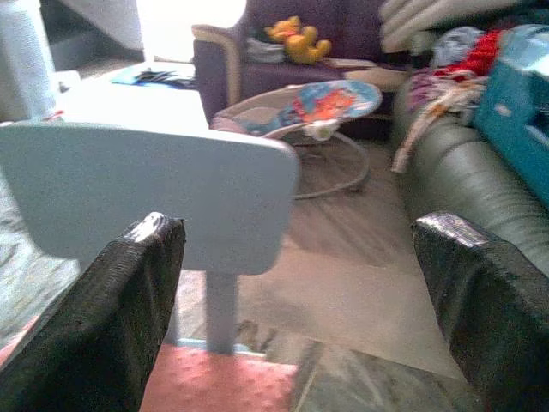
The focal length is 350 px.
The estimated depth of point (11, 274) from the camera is 1018 millimeters.
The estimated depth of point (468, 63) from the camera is 1121 millimeters.
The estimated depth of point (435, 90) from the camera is 1151 millimeters.
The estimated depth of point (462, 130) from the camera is 971 millimeters.
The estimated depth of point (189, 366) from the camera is 472 millimeters.
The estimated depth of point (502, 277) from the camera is 66 millimeters.
